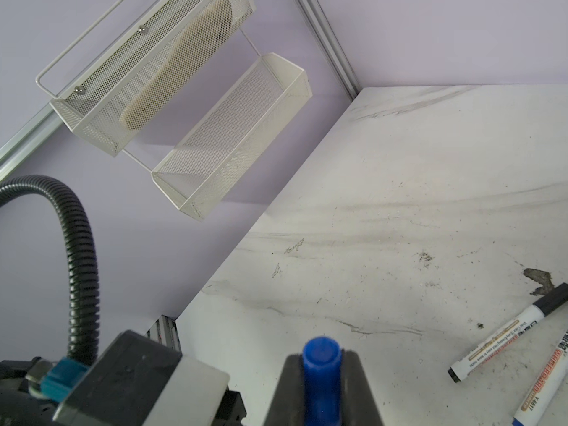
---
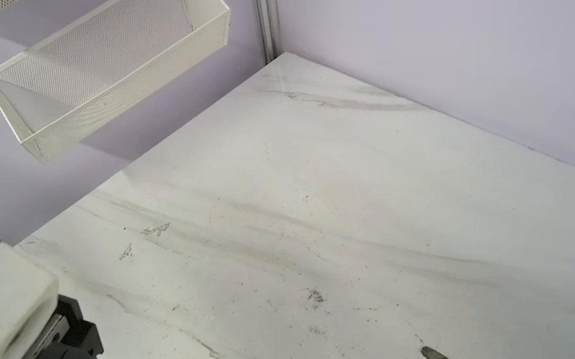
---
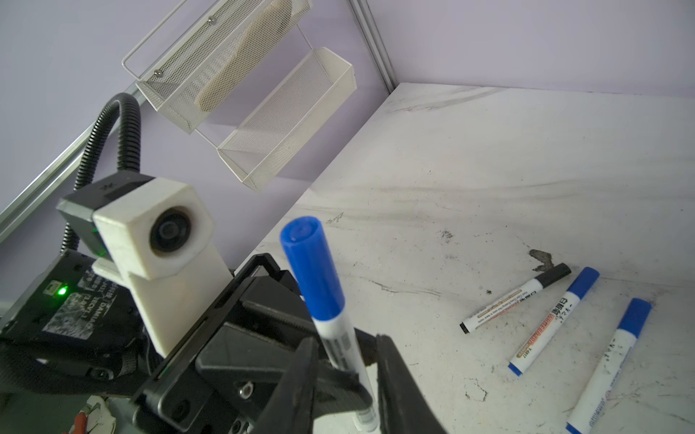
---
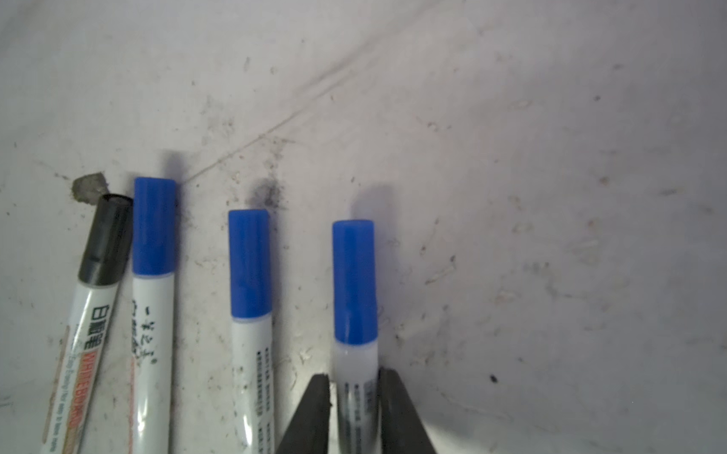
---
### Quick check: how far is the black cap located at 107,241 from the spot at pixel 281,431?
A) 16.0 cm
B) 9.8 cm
B) 9.8 cm

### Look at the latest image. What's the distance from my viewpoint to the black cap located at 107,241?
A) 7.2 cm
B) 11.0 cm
B) 11.0 cm

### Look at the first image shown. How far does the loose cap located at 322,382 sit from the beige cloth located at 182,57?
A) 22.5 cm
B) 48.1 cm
B) 48.1 cm

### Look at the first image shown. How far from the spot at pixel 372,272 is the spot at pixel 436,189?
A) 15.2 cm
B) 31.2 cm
A) 15.2 cm

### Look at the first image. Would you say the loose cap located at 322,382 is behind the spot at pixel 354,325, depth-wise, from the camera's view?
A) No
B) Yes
A) No

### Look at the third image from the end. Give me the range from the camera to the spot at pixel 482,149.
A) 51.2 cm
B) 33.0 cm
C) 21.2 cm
A) 51.2 cm

